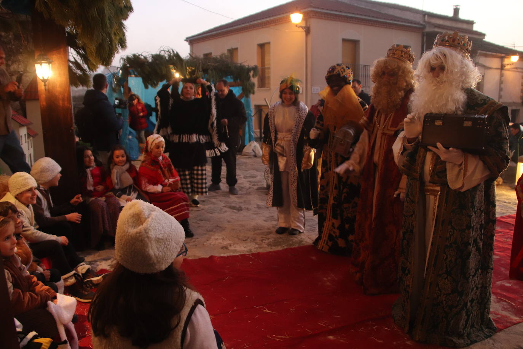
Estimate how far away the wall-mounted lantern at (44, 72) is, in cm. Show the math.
Edge pixels: (44, 53), (45, 90)
Physical span ≈ 38.2 cm
Apparent span = √((45 - 44)² + (90 - 53)²) = 37 px
Focal length ≈ 430 px
Distance = focal length × physical span / apparent span = 430 × 38.2 / 37 = 443.9 cm
